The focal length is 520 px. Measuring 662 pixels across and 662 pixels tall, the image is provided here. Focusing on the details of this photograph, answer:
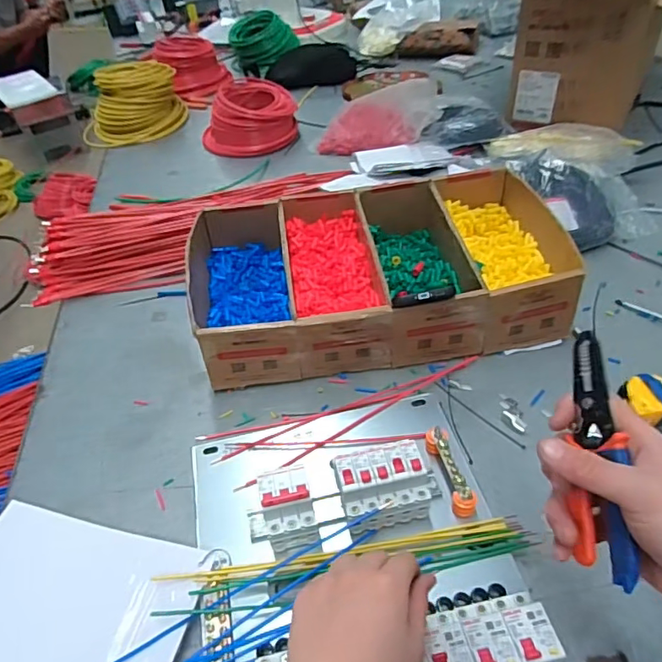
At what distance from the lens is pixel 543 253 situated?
0.833 m

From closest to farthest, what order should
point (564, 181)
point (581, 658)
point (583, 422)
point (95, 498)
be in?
1. point (583, 422)
2. point (581, 658)
3. point (95, 498)
4. point (564, 181)

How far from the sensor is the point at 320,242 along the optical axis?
88.2 cm

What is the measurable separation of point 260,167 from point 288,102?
0.699ft

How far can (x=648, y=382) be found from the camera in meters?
0.670

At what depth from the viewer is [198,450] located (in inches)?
25.77

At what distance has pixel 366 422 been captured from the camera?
0.678 metres

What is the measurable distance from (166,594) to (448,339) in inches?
18.61

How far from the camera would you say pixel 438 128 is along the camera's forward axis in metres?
1.239

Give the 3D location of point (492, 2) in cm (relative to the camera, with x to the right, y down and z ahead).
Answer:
(54.0, -109.5, 186.7)

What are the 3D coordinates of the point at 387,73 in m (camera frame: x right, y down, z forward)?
(0.168, -0.781, 1.666)

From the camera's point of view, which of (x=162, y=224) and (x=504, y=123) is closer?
(x=162, y=224)

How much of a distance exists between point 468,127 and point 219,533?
1055 millimetres

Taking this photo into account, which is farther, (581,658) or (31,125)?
(31,125)

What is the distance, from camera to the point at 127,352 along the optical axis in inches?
32.44

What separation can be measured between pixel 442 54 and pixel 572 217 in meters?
1.028

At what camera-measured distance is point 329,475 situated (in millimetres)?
616

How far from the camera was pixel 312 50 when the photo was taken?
161.8 cm

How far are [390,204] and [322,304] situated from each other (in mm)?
257

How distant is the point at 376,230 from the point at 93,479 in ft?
1.959

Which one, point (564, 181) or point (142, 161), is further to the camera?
point (142, 161)

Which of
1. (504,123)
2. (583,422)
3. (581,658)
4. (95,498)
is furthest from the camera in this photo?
(504,123)

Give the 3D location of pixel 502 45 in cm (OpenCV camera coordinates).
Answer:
(55.0, -91.3, 177.8)
